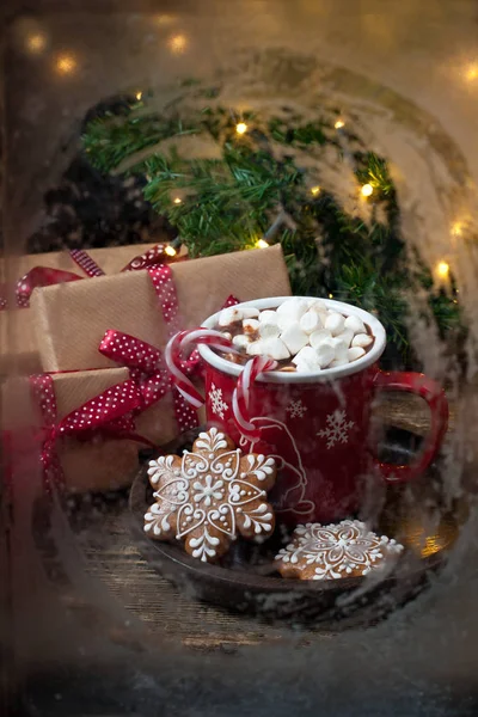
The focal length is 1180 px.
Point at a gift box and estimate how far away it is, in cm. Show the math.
Location: (148, 319)
Opposite edges: (41, 357), (285, 269)
Size in the image = sqrt((285 - 41)^2 + (357 - 269)^2) = 259 px
Real size: about 12.6 cm
Distance = focal length * real size / size in the image = 1180 * 12.6 / 259 = 57.4 cm
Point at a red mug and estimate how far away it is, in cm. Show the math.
Location: (320, 423)
Opposite edges: (206, 392), (435, 454)
Size in the image = sqrt((435 - 206)^2 + (454 - 392)^2) = 237 px
Real size: about 10.8 cm
Distance = focal length * real size / size in the image = 1180 * 10.8 / 237 = 53.8 cm
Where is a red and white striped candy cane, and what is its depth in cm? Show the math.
Location: (243, 378)
Opposite edges: (172, 337), (259, 431)
Size in the image = sqrt((259 - 172)^2 + (431 - 337)^2) = 128 px
Real size: about 6.0 cm
Distance = focal length * real size / size in the image = 1180 * 6.0 / 128 = 55.3 cm
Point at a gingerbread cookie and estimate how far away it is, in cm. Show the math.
Location: (210, 496)
Opposite edges: (145, 518), (275, 475)
Size in the image = sqrt((275 - 145)^2 + (518 - 475)^2) = 137 px
Real size: about 6.1 cm
Distance = focal length * real size / size in the image = 1180 * 6.1 / 137 = 52.5 cm
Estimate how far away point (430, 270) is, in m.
0.480
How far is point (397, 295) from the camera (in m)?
0.507
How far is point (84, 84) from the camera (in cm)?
44.5
